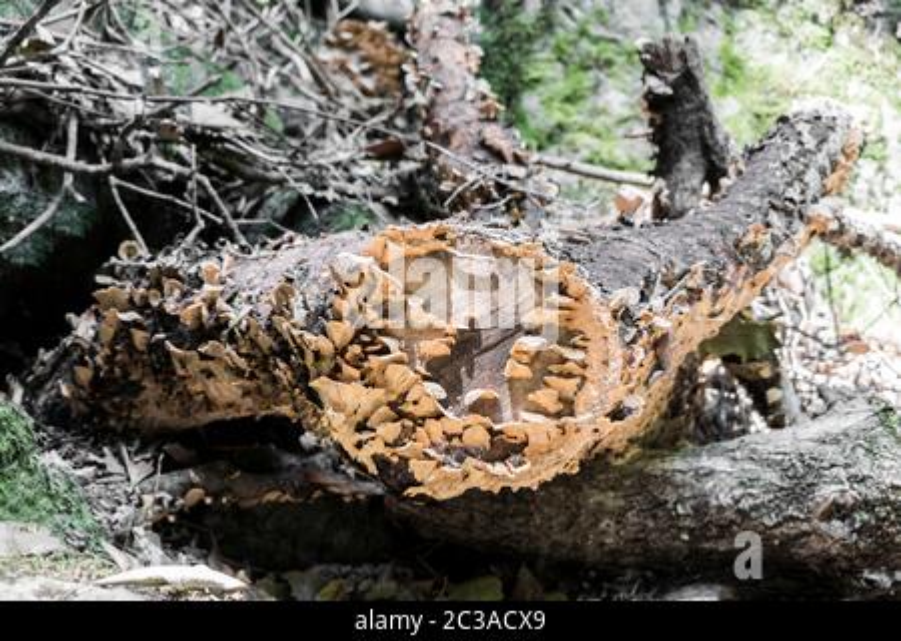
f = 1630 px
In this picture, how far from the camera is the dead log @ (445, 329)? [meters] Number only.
1.47
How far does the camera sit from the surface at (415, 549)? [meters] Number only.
1.90
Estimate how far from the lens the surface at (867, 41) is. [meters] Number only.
1.85
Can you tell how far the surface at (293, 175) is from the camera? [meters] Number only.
2.13
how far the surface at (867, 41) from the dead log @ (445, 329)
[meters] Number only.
0.69
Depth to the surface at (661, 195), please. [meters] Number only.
1.98
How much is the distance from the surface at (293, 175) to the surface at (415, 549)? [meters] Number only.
0.54
